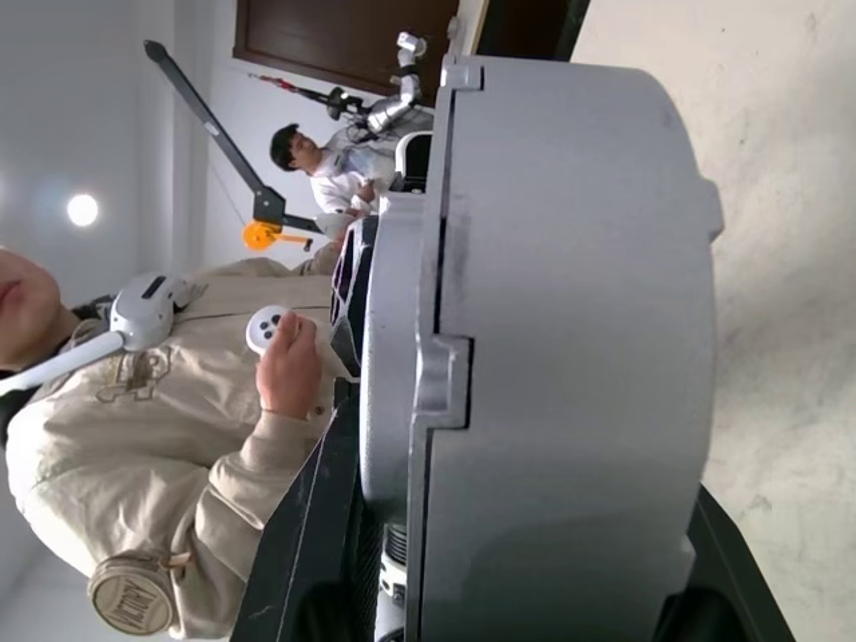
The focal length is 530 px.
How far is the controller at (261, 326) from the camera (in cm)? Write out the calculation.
True size ≈ 5.9 cm
Endpoints: (250, 348), (273, 305)
Size in the image = sqrt((273 - 250)^2 + (348 - 305)^2) = 49 px
Distance = focal length * true size / size in the image = 530 * 5.9 / 49 = 63.8 cm
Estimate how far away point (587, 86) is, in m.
0.07
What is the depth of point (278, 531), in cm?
6.6
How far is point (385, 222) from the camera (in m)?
0.07
